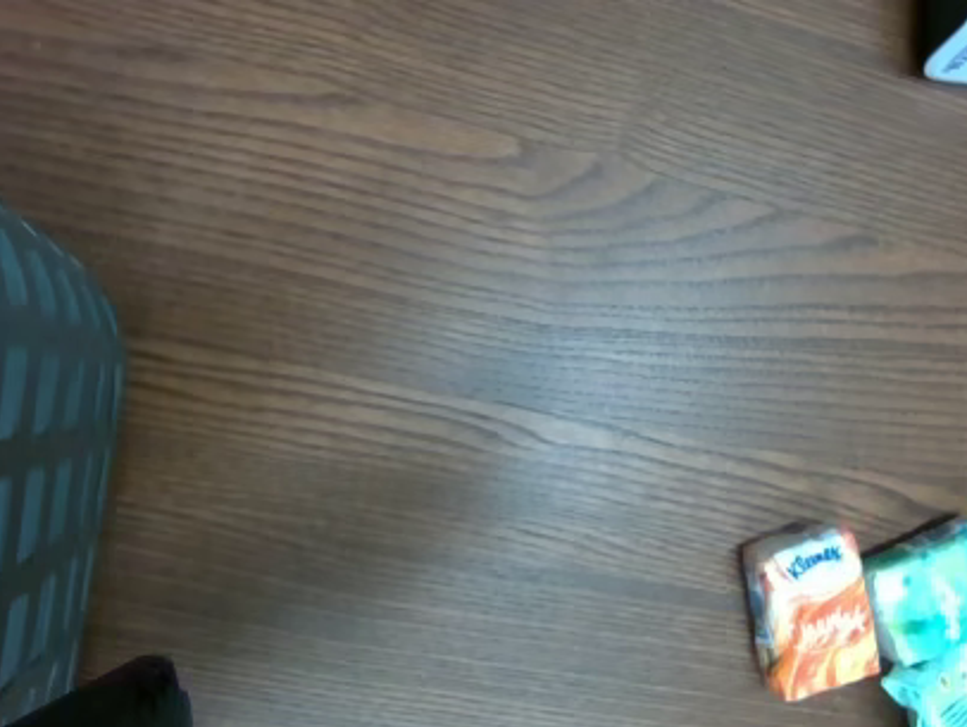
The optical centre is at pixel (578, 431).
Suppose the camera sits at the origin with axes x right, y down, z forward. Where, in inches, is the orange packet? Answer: (4.3, 3.1, 14.2)
